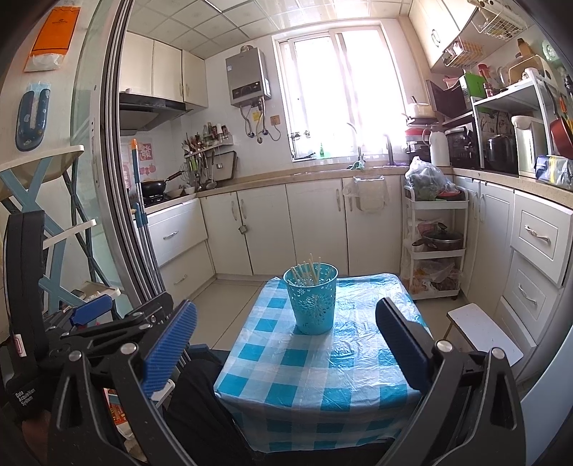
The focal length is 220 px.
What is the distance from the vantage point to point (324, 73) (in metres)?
1.555

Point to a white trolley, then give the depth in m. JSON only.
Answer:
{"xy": [437, 254], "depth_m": 0.998}

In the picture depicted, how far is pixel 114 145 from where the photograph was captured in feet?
1.311

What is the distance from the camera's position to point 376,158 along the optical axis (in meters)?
1.647

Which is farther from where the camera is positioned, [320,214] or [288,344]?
[320,214]

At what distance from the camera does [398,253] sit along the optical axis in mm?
1315

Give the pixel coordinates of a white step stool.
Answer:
(482, 332)

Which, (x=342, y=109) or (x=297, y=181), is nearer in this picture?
(x=297, y=181)

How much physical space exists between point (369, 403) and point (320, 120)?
1947mm

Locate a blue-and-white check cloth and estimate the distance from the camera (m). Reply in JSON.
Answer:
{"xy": [315, 366], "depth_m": 0.426}

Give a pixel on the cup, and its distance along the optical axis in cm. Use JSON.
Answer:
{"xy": [312, 299], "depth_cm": 48.7}

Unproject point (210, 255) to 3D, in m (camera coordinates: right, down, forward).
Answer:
(-0.639, 0.130, 1.755)

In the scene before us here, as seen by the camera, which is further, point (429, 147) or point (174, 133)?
point (174, 133)

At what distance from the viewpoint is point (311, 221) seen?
142.6cm

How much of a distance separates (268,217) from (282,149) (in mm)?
730

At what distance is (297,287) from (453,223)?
118.2cm

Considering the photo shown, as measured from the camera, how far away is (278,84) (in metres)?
1.637

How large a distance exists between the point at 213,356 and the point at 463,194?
144.1 cm

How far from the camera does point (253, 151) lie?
1907 millimetres

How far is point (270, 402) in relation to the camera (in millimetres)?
341

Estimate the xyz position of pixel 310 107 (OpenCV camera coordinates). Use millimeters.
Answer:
(208, -1173, 1696)
